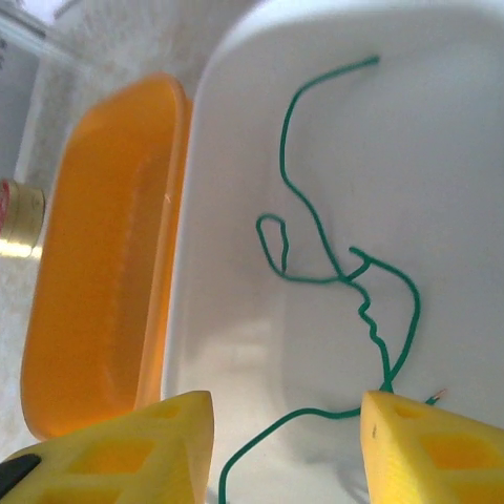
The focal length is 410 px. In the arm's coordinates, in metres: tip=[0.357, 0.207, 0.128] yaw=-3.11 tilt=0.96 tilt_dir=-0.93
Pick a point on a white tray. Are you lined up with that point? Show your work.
White tray: pixel (414, 152)
Spot straight below the gripper: (450, 395)
Error right in the image ~ -0.003 m
Error up in the image ~ 0.115 m
Image right, in the arm's axes = (cos(yaw), sin(yaw)) = (cos(-3.11), sin(-3.11)) = (-1.000, -0.032)
Image up, in the arm's axes = (-sin(yaw), cos(yaw)) = (0.032, -1.000)
Move = error right * image right + error up * image up = -0.003 * (-1.000, -0.032) + 0.115 * (0.032, -1.000) = (0.007, -0.115) m
Target = tip + move = (0.357, 0.207) + (0.007, -0.115) = (0.364, 0.092) m
Length of the move = sqrt(0.007**2 + (-0.115)**2) = 0.115 m
Lined up (within 0.02 m)? 0.115 >= 0.02, so no
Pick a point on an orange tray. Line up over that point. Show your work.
Orange tray: pixel (99, 317)
Spot straight below the gripper: (450, 395)
Error right in the image ~ -0.275 m
Error up in the image ~ 0.057 m
Image right, in the arm's axes = (cos(yaw), sin(yaw)) = (cos(-3.11), sin(-3.11)) = (-1.000, -0.032)
Image up, in the arm's axes = (-sin(yaw), cos(yaw)) = (0.032, -1.000)
Move = error right * image right + error up * image up = -0.275 * (-1.000, -0.032) + 0.057 * (0.032, -1.000) = (0.277, -0.048) m
Target = tip + move = (0.357, 0.207) + (0.277, -0.048) = (0.634, 0.159) m
Length of the move = sqrt(0.277**2 + (-0.048)**2) = 0.281 m
Lined up before the move (within 0.02 m)? 0.281 >= 0.02, so no
